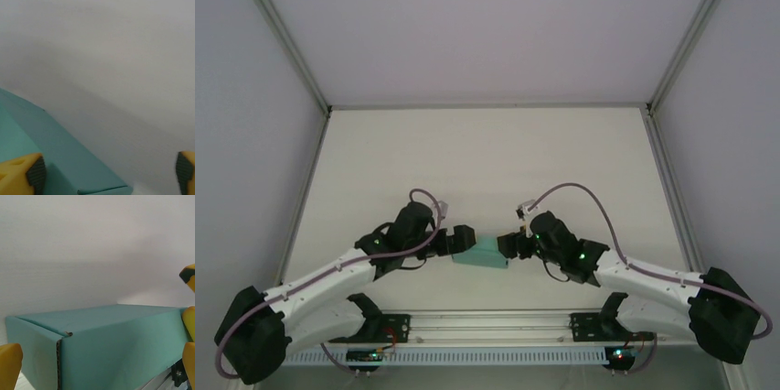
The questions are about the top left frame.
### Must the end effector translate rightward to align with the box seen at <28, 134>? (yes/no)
No.

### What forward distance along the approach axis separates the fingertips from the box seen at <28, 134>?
2.5 cm.

